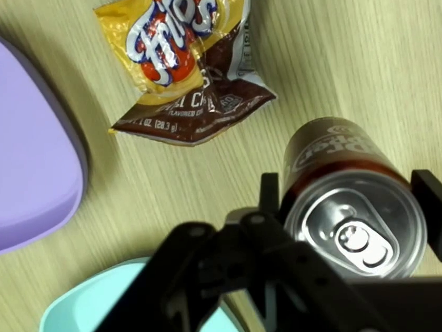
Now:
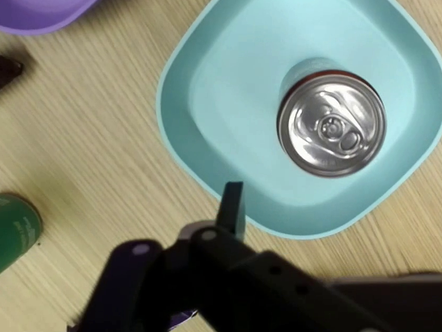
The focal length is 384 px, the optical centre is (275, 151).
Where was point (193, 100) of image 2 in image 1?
[77, 309]
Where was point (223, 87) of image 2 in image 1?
[102, 308]
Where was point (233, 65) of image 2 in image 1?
[113, 297]
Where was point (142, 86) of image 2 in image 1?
[41, 287]
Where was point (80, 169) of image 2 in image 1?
out of view
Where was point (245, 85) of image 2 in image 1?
hidden
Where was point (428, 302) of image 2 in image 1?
on the gripper
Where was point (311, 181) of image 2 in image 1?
out of view
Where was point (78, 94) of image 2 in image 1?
out of view
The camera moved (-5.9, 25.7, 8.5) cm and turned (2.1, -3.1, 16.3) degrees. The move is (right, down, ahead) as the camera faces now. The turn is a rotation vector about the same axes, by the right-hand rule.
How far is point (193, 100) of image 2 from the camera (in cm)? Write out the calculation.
Match in image 1: (77, 309)
Lens distortion: small
With the camera's turn undone = (77, 309) rotated by (-2.1, 3.1, -16.3) degrees = (152, 368)
Parallax in y = 368 − 100 = 268 px
Pixels from centre = 368 − 151 = 217 px
Depth = (focal length × move down − pixels from centre × move ahead) ÷ parallax = (384 × 25.7 − 217 × 8.5) ÷ 268 = (9868.8 − 1844.5) ÷ 268 = 8024.3 ÷ 268 = 29.9 cm
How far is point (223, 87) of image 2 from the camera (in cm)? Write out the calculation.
Match in image 1: (102, 308)
Lens distortion: small
With the camera's turn undone = (102, 308) rotated by (-2.1, 3.1, -16.3) degrees = (176, 361)
Parallax in y = 361 − 87 = 274 px
Pixels from centre = 361 − 151 = 210 px
Depth = (focal length × move down − pixels from centre × move ahead) ÷ parallax = (384 × 25.7 − 210 × 8.5) ÷ 274 = (9868.8 − 1785) ÷ 274 = 8083.8 ÷ 274 = 29.5 cm
